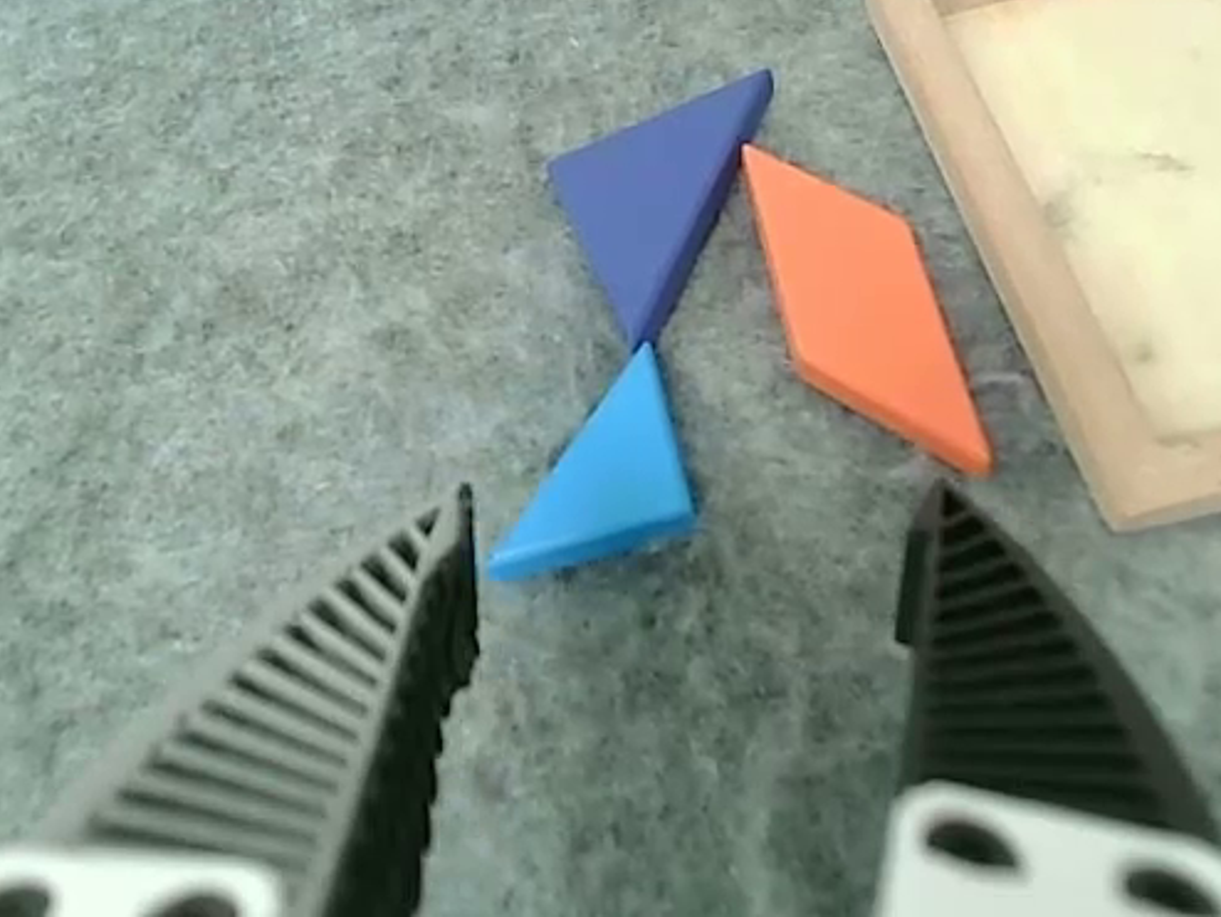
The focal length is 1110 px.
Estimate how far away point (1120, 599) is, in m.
0.17
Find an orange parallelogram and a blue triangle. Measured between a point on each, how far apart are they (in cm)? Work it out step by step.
Orange parallelogram: at (868, 305), depth ≈ 19.1 cm
Blue triangle: at (614, 485), depth ≈ 18.0 cm
Offset across the image ≈ 5.3 cm
Depth offset = 19.1 − 18.0 = 1.1 cm
Total distance = √(offset across the image² + depth offset²) = √(5.3² + 1.1²) = 5.4 cm
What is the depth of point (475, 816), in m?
0.17
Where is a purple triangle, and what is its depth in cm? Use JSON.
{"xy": [661, 189], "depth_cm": 21.1}
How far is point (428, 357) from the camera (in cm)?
20.8
